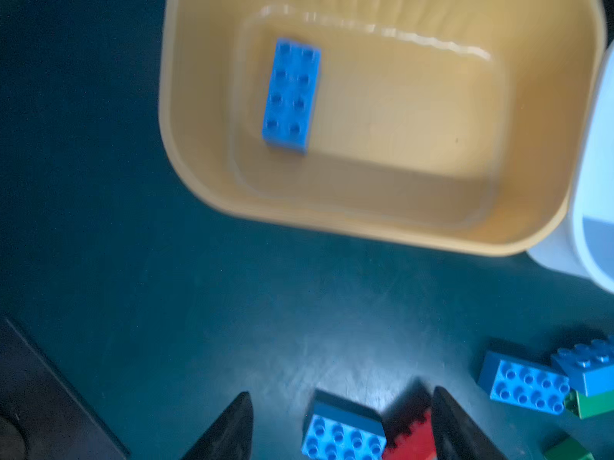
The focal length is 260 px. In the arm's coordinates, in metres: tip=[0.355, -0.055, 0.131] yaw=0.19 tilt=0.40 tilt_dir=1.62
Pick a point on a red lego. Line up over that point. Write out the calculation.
Red lego: at (415, 446)
Where the gripper would land: (327, 303)
Offset right in the image ~ 0.072 m
Offset up in the image ~ -0.109 m
Image right, in the arm's axes = (cos(yaw), sin(yaw)) = (cos(0.19), sin(0.19)) = (0.982, 0.189)
Image up, in the arm's axes = (-sin(yaw), cos(yaw)) = (-0.189, 0.982)
Move = offset right * image right + offset up * image up = 0.072 * (0.982, 0.189) + (-0.109) * (-0.189, 0.982) = (0.091, -0.093) m
Target = tip + move = (0.355, -0.055) + (0.091, -0.093) = (0.446, -0.148) m
Length of the move = sqrt(0.091**2 + (-0.093)**2) = 0.130 m
Lined up before the move (within 0.02 m)? 0.130 >= 0.02, so no
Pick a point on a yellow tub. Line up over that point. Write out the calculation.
Yellow tub: at (456, 90)
Where the gripper would land: (327, 303)
Offset right in the image ~ 0.103 m
Offset up in the image ~ 0.161 m
Image right, in the arm's axes = (cos(yaw), sin(yaw)) = (cos(0.19), sin(0.19)) = (0.982, 0.189)
Image up, in the arm's axes = (-sin(yaw), cos(yaw)) = (-0.189, 0.982)
Move = offset right * image right + offset up * image up = 0.103 * (0.982, 0.189) + 0.161 * (-0.189, 0.982) = (0.071, 0.178) m
Target = tip + move = (0.355, -0.055) + (0.071, 0.178) = (0.426, 0.123) m
Length of the move = sqrt(0.071**2 + 0.178**2) = 0.192 m
Lined up before the move (within 0.02 m)? 0.192 >= 0.02, so no
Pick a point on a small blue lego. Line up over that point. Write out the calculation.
Small blue lego: at (606, 366)
Where the gripper would land: (327, 303)
Offset right in the image ~ 0.226 m
Offset up in the image ~ -0.046 m
Image right, in the arm's axes = (cos(yaw), sin(yaw)) = (cos(0.19), sin(0.19)) = (0.982, 0.189)
Image up, in the arm's axes = (-sin(yaw), cos(yaw)) = (-0.189, 0.982)
Move = offset right * image right + offset up * image up = 0.226 * (0.982, 0.189) + (-0.046) * (-0.189, 0.982) = (0.231, -0.002) m
Target = tip + move = (0.355, -0.055) + (0.231, -0.002) = (0.586, -0.057) m
Length of the move = sqrt(0.231**2 + (-0.002)**2) = 0.231 m
Lined up before the move (within 0.02 m)? 0.231 >= 0.02, so no
